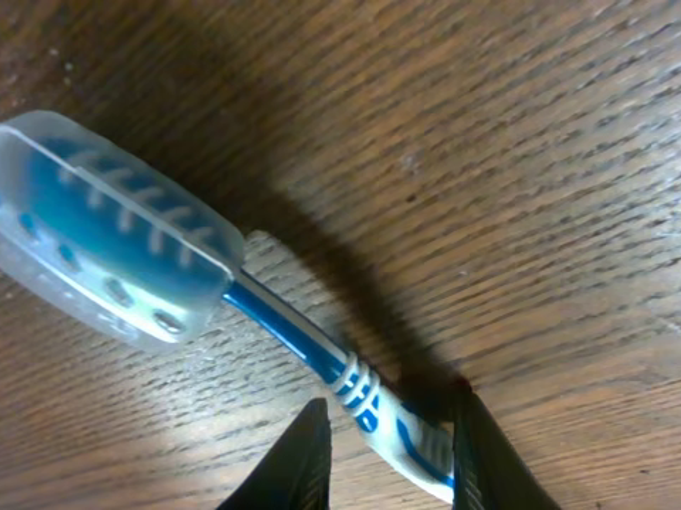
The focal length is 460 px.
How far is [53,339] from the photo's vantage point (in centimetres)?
10.5

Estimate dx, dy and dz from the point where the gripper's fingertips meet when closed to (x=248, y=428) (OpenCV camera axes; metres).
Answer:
(-0.029, 0.007, 0.018)

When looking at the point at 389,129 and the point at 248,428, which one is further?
the point at 248,428

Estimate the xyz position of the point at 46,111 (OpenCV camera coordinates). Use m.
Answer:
(-0.044, -0.022, 0.072)

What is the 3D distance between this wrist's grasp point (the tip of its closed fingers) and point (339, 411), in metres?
0.011

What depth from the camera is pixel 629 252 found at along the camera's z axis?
69 mm

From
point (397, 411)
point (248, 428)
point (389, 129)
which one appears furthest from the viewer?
point (248, 428)

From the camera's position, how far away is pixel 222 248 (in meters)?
0.067

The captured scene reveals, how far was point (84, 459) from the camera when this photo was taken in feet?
0.443

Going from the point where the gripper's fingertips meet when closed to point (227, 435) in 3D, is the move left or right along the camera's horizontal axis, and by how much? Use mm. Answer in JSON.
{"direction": "left", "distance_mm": 35}

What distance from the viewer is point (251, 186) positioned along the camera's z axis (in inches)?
2.90

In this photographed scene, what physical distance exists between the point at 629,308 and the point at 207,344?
0.080 metres

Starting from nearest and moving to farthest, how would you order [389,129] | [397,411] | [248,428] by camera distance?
[389,129] < [397,411] < [248,428]

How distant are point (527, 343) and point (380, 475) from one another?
5.7 centimetres

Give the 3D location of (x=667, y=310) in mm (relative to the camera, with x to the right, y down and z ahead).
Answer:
(56, 10, 74)

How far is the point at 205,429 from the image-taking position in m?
0.117

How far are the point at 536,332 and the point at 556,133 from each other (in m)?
0.037

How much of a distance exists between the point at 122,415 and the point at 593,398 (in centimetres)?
11.0

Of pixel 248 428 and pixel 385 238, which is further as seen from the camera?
pixel 248 428

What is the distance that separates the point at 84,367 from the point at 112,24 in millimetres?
78

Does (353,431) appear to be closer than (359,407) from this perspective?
No

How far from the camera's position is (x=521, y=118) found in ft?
0.198

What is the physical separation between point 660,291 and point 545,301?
0.018 m

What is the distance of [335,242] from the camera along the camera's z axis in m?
0.077

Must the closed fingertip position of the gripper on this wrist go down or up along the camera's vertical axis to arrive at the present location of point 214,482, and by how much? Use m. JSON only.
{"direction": "down", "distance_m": 0.029}

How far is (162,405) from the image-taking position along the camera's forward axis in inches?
4.46

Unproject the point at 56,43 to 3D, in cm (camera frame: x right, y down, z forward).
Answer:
(-3.9, -2.9, 6.6)
